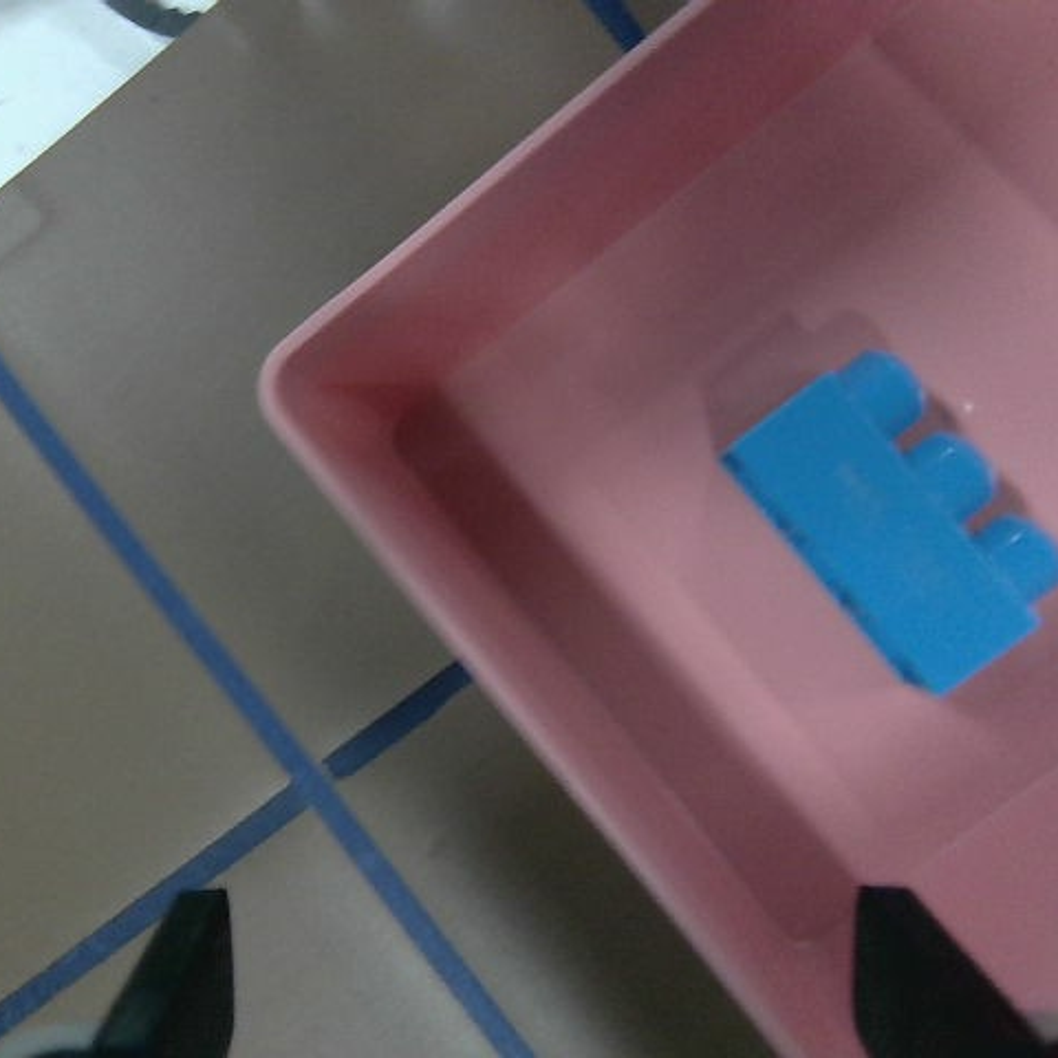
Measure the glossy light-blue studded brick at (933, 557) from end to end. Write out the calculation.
True size: about 9.3 cm
Edge pixels: (798, 395), (1009, 647)
Size in the image = sqrt((1009 - 798)^2 + (647 - 395)^2) = 329 px
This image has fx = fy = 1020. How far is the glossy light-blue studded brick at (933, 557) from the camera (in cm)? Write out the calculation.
Distance from the camera = focal length * true size / size in the image = 1020 * 9.3 / 329 = 28.8 cm
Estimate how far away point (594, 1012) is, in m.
0.34
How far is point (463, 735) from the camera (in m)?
0.34
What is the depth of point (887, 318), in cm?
32.8
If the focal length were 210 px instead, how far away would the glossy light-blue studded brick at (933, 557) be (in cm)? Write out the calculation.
Distance from the camera = focal length * true size / size in the image = 210 * 9.3 / 329 = 5.9 cm
